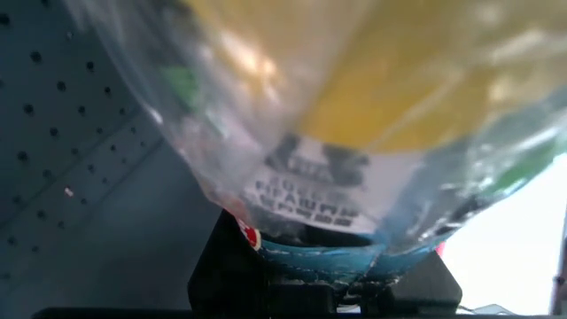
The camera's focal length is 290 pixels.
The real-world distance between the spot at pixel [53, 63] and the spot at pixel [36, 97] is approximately 2.5 cm.
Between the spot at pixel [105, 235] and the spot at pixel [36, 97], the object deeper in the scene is the spot at pixel [105, 235].
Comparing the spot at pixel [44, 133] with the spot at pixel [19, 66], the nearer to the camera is the spot at pixel [19, 66].
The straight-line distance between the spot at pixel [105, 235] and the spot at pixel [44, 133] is 11.9 cm.
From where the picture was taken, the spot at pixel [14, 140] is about 18.9 cm away.
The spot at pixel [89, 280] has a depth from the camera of 26.5 cm.
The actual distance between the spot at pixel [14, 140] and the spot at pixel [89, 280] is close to 14.5 cm.
